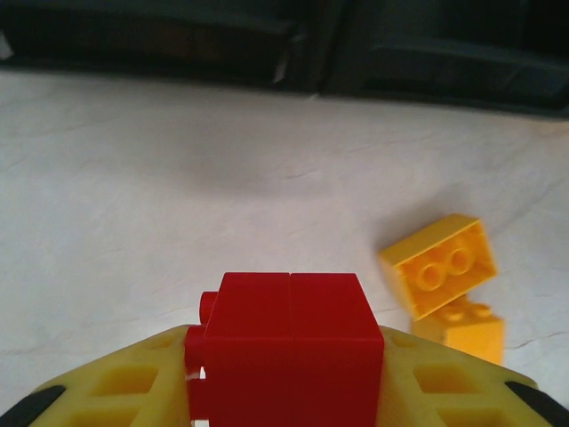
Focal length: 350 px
estimated depth of the red plastic brick at (289,342) (cm): 7.3
viewer distance to point (116,294) (cm): 16.2
nearest pick (point (154,61), point (45,177)): point (154,61)
